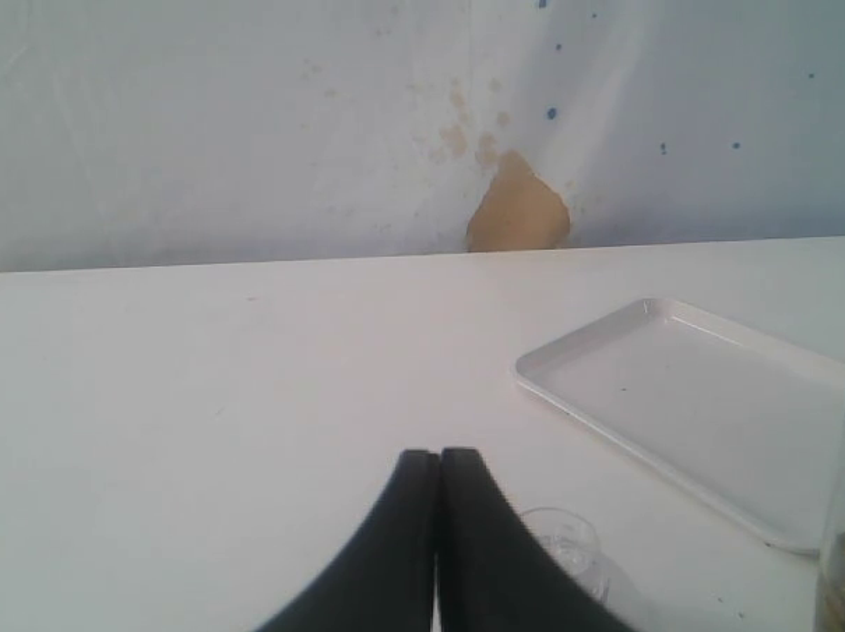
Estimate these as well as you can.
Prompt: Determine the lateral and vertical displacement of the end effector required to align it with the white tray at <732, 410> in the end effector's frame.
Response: 196 millimetres right, 151 millimetres down

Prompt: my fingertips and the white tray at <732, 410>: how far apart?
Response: 387 millimetres

